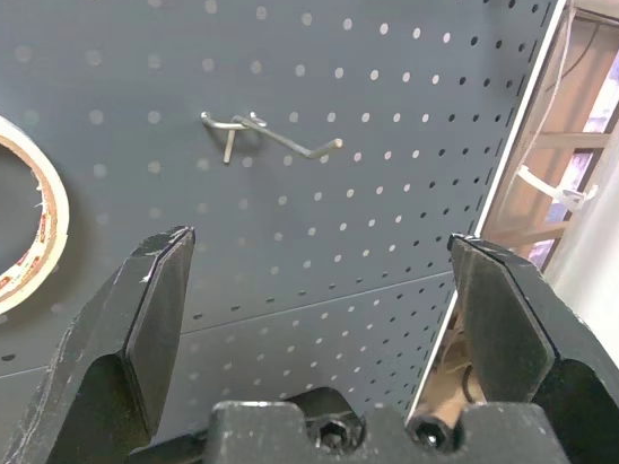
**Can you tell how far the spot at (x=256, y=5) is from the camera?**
0.212 meters

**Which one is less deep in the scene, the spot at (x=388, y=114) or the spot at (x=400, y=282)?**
the spot at (x=388, y=114)

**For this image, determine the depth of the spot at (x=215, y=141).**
0.230 meters

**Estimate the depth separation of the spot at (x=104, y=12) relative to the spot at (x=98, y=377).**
0.104 meters

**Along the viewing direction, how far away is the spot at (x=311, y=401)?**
0.347 meters

